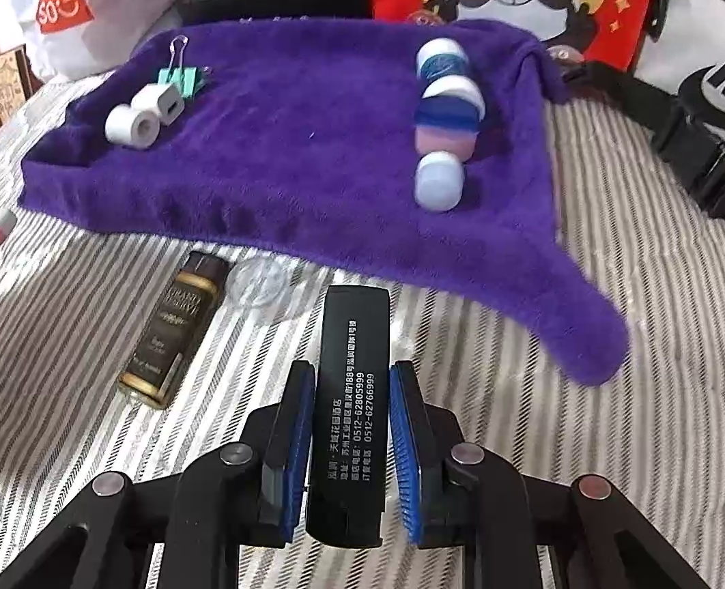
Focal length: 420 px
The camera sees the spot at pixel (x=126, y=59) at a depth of 0.356 m.
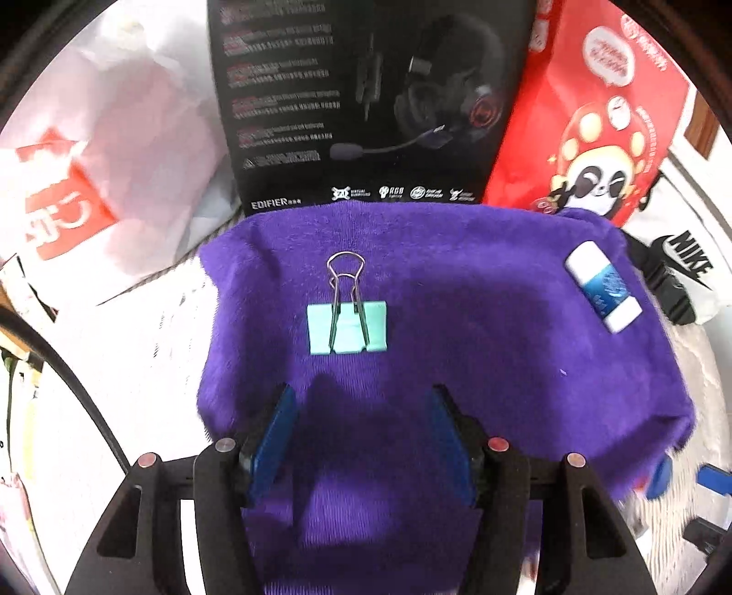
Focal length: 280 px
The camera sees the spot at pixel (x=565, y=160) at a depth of 0.160 m.
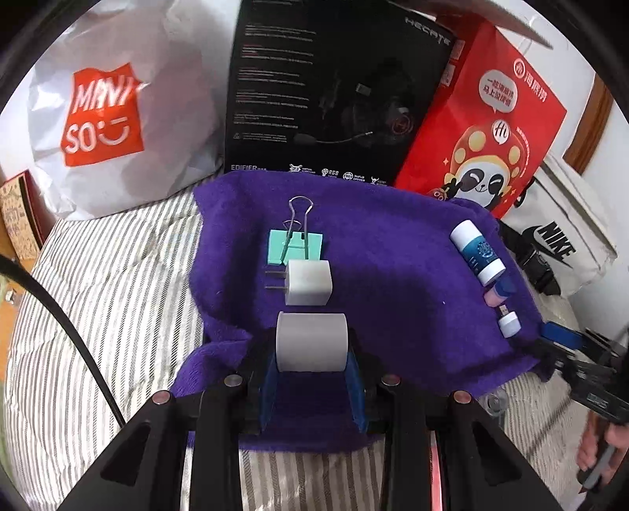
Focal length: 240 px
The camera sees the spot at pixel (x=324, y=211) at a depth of 0.229 m.
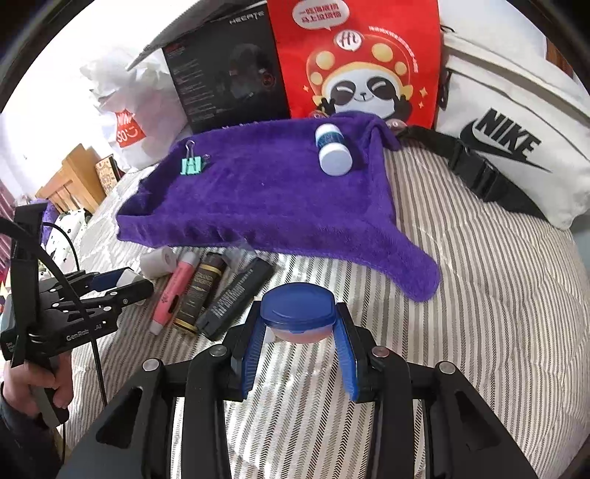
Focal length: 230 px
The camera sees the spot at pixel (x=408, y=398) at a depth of 0.049 m.
